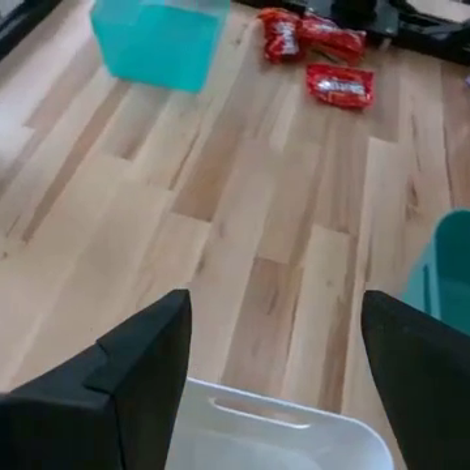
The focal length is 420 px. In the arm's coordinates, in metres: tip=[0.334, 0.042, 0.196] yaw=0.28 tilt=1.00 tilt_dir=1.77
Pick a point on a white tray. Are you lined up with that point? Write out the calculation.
White tray: pixel (227, 439)
Going straight down, the gripper lands at: (220, 458)
Gap right in the picture ≈ 0.004 m
Gap up in the picture ≈ 0.011 m
Picture right, in the arm's axes = (cos(yaw), sin(yaw)) = (cos(0.28), sin(0.28)) = (0.961, 0.276)
Picture up, in the arm's axes = (-sin(yaw), cos(yaw)) = (-0.276, 0.961)
Move = gap right · picture right + gap up · picture up = 0.004 · (0.961, 0.276) + 0.011 · (-0.276, 0.961) = (0.001, 0.012) m
Target = tip + move = (0.334, 0.042) + (0.001, 0.012) = (0.335, 0.054) m
Distance to move = √(0.001² + 0.012²) = 0.012 m
Lined up (within 0.02 m)? 0.012 < 0.02, so yes
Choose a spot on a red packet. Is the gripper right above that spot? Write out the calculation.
Red packet: pixel (340, 85)
Going straight down, the gripper lands at: (220, 458)
Gap right in the picture ≈ 0.128 m
Gap up in the picture ≈ 0.393 m
Picture right, in the arm's axes = (cos(yaw), sin(yaw)) = (cos(0.28), sin(0.28)) = (0.961, 0.276)
Picture up, in the arm's axes = (-sin(yaw), cos(yaw)) = (-0.276, 0.961)
Move = gap right · picture right + gap up · picture up = 0.128 · (0.961, 0.276) + 0.393 · (-0.276, 0.961) = (0.015, 0.413) m
Target = tip + move = (0.334, 0.042) + (0.015, 0.413) = (0.349, 0.455) m
Distance to move = √(0.015² + 0.413²) = 0.413 m
Lined up (within 0.02 m)? 0.413 ≥ 0.02, so no
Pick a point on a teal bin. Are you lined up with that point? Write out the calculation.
Teal bin: pixel (166, 63)
Going straight down, the gripper lands at: (220, 458)
Gap right in the picture ≈ -0.072 m
Gap up in the picture ≈ 0.365 m
Picture right, in the arm's axes = (cos(yaw), sin(yaw)) = (cos(0.28), sin(0.28)) = (0.961, 0.276)
Picture up, in the arm's axes = (-sin(yaw), cos(yaw)) = (-0.276, 0.961)
Move = gap right · picture right + gap up · picture up = -0.072 · (0.961, 0.276) + 0.365 · (-0.276, 0.961) = (-0.170, 0.331) m
Target = tip + move = (0.334, 0.042) + (-0.170, 0.331) = (0.164, 0.373) m
Distance to move = √((-0.170)² + 0.331²) = 0.372 m
Lined up (within 0.02 m)? 0.372 ≥ 0.02, so no
